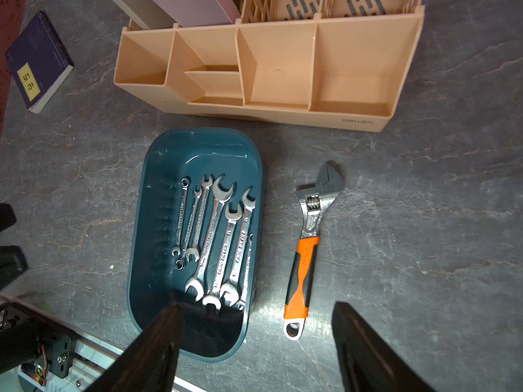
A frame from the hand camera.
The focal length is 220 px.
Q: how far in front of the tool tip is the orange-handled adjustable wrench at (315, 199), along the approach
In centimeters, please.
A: Roughly 18.0 centimeters
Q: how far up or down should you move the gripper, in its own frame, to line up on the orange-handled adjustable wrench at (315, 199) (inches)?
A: Down 1.6 inches
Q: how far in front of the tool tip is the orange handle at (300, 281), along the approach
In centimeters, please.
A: Roughly 13.3 centimeters
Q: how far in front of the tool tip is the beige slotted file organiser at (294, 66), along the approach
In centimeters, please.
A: Roughly 24.7 centimeters
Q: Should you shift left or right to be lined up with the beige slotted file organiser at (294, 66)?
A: Right
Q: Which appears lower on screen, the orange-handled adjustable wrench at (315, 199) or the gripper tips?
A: The gripper tips
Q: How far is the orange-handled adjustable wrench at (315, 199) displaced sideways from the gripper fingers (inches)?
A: Right 2.9 inches
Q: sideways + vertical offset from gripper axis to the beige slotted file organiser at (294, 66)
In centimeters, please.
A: Right 4.6 centimeters; up 9.7 centimeters
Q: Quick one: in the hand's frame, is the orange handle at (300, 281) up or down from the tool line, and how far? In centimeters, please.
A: Down 12.1 centimeters
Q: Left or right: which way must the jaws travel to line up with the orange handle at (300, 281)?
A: Right
